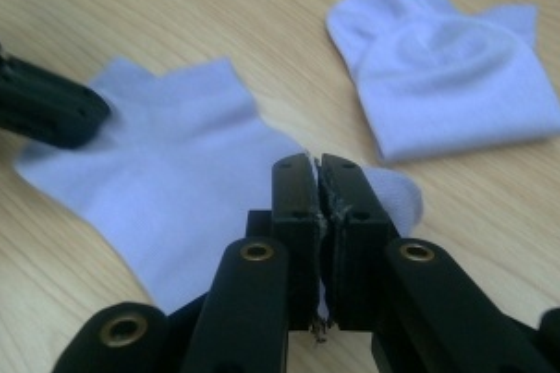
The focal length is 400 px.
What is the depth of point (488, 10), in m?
0.214
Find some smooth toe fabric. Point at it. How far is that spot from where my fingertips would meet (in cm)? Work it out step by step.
Where the fingertips would meet: pixel (304, 194), depth ≈ 11.2 cm
Smooth toe fabric: pixel (448, 74), depth ≈ 17.2 cm
Forward = object depth - fingertip depth = 17.2 - 11.2 = 6.0 cm
Right of the fingertips ≈ 6.6 cm
Down from the fingertips ≈ -4.8 cm
Distance = √(forward² + right² + down²) = √(6.0² + 6.6² + (-4.8)²) = 10.1 cm
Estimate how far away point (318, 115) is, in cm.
18.4
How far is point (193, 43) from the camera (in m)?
0.205
